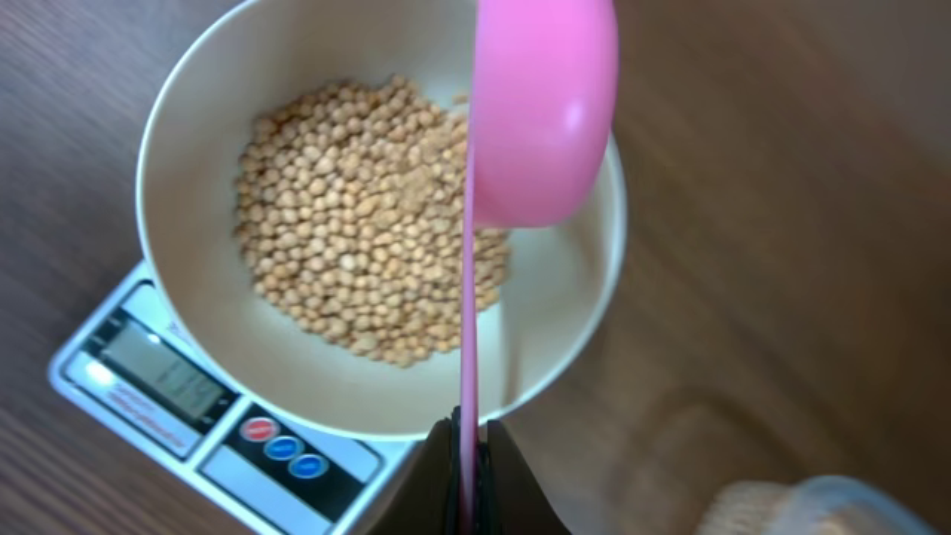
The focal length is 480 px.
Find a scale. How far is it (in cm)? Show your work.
Location: (294, 477)
Edge pixels: (86, 321), (364, 507)
Apparent size = √((364 − 86)² + (507 − 321)²) = 334 px
Real size ≈ 15.2 cm
Depth = focal length × real size ÷ apparent size = 480 × 15.2 ÷ 334 = 21.8 cm
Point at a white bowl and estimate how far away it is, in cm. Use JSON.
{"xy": [286, 45], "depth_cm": 18.5}
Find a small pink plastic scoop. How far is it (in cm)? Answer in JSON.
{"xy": [546, 39], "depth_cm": 10.8}
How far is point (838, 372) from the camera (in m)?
0.338
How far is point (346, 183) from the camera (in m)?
0.206
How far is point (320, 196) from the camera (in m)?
0.205
